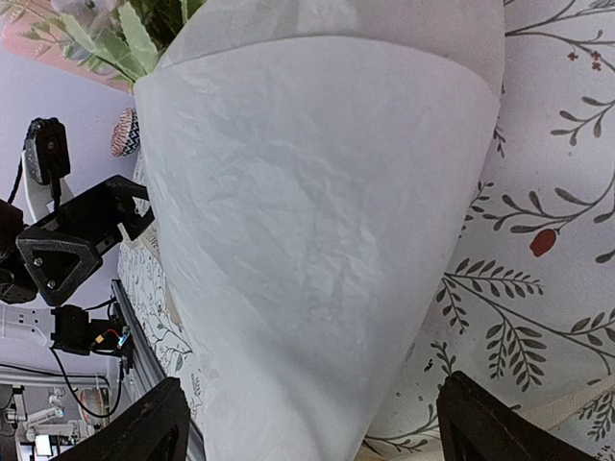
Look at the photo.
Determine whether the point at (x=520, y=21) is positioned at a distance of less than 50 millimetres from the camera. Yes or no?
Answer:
No
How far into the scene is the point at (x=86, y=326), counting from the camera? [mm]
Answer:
501 millimetres
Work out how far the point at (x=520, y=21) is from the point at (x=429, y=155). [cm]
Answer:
8.5 centimetres
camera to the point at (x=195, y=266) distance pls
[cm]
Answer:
15.2 centimetres
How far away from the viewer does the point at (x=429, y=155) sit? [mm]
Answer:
98 millimetres
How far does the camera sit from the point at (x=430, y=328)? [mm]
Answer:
121 millimetres
